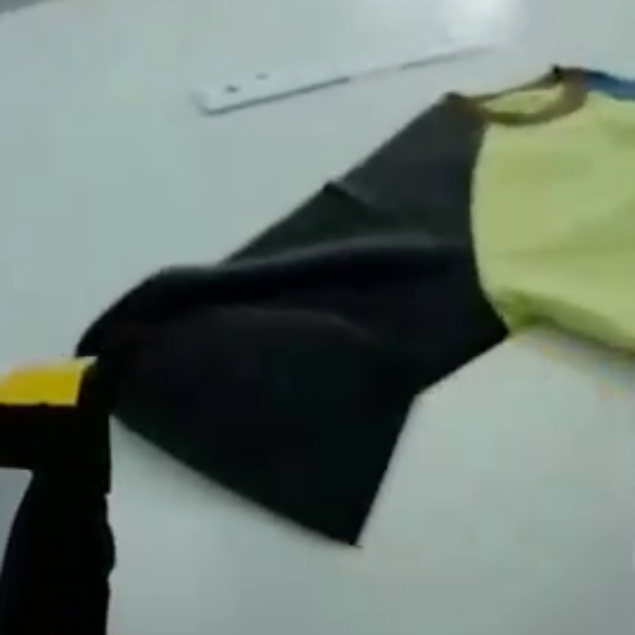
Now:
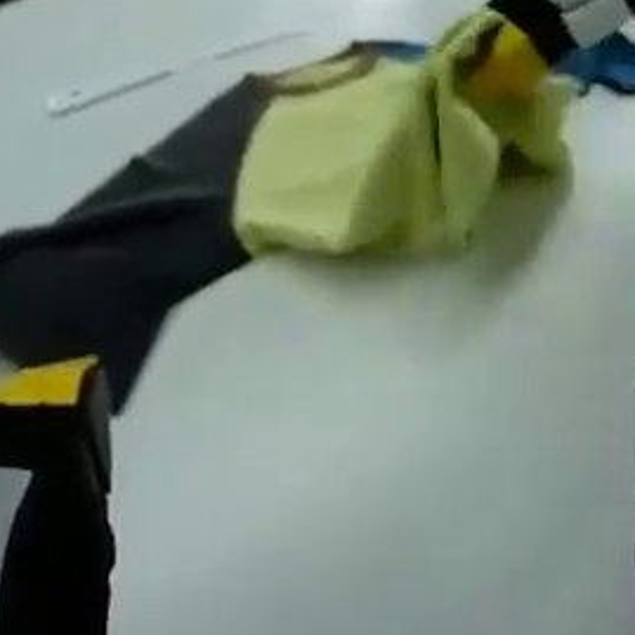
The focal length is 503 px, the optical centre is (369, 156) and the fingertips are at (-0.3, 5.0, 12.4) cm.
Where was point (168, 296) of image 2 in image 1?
[410, 382]
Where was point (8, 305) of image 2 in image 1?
[176, 385]
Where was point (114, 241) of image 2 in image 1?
[319, 301]
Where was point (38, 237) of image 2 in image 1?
[211, 285]
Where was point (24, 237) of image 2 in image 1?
[190, 283]
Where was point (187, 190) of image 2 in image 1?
[408, 238]
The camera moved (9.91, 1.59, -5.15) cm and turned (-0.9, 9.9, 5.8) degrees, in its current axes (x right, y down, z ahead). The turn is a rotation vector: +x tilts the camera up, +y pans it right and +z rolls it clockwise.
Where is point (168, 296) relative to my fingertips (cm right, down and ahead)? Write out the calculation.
Match in image 1: (410, 382)
Lens distortion: too large to triangulate
Depth by eye ≈ 24.2 cm
Right of the camera ≈ -10.6 cm
Down from the camera ≈ 7.4 cm
Offset = (right, down, depth) - fingertips = (-10.6, 7.4, 24.2) - (-0.3, 5.0, 12.4) = (-10.3, 2.4, 11.8) cm
Is that point where the fingertips would close? no
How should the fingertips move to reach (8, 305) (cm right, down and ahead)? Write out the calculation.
Match in image 1: (176, 385)
Lens distortion: too large to triangulate
Depth by eye ≈ 20.9 cm
Right of the camera ≈ -19.4 cm
Down from the camera ≈ 8.0 cm
Offset = (right, down, depth) - fingertips = (-19.4, 8.0, 20.9) - (-0.3, 5.0, 12.4) = (-19.1, 3.0, 8.5) cm
Is that point where the fingertips would close? no
